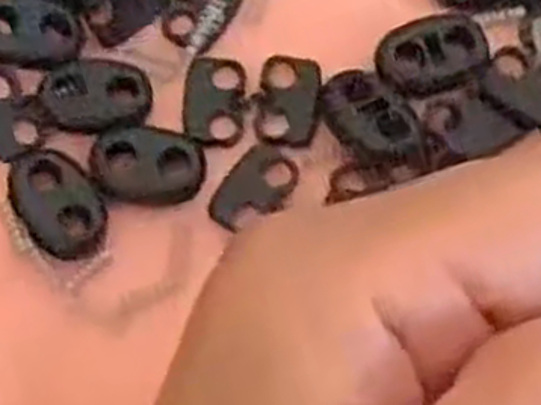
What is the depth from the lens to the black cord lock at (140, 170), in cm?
21.2
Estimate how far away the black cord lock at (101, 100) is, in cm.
21.7
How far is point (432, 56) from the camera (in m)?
0.21
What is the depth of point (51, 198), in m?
0.21
